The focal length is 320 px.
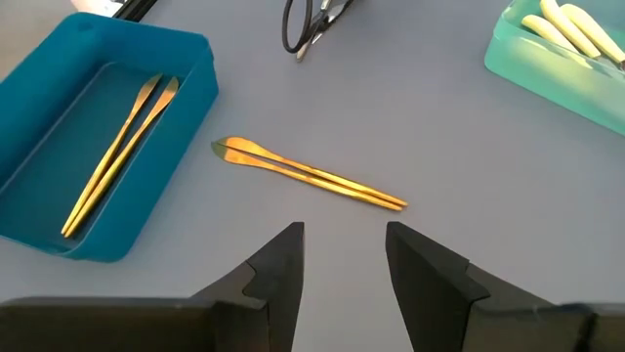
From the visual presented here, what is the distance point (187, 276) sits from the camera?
29.4cm

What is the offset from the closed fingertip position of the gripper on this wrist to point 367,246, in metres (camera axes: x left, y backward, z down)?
(-0.040, -0.193, 0.045)

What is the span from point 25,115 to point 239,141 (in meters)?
0.232

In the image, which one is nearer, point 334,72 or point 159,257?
point 159,257

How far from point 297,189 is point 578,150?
312 millimetres

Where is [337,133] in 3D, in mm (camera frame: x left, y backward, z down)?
(-25, -362, -52)

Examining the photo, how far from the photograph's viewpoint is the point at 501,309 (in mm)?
53

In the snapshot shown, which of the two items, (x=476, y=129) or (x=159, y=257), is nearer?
(x=159, y=257)

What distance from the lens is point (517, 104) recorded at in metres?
0.374

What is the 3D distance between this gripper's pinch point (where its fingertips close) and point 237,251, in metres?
0.218

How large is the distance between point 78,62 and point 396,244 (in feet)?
1.492

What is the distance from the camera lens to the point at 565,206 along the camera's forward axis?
315 mm

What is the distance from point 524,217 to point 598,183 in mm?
94

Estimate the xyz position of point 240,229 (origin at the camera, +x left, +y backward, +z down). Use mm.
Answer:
(74, -313, 50)

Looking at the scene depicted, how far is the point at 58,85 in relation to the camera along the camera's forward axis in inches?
14.34

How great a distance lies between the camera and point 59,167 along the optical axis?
0.347 meters

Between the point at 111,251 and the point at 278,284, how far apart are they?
285 mm

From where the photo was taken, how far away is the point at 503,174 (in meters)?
0.333

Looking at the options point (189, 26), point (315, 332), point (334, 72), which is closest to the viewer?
point (315, 332)

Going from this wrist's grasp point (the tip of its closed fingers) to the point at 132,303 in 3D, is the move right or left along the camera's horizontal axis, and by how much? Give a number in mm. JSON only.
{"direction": "left", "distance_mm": 31}

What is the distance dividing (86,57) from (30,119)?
101mm

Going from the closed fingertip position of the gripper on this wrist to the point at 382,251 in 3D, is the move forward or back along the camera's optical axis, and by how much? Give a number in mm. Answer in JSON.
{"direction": "forward", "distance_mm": 190}

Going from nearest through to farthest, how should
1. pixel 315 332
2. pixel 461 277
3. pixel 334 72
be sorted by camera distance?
pixel 461 277
pixel 315 332
pixel 334 72

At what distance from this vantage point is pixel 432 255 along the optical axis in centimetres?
7.9

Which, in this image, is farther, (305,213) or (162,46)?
(162,46)

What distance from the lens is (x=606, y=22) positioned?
419 mm

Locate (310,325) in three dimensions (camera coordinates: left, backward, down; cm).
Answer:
(0.4, -27.3, 12.6)
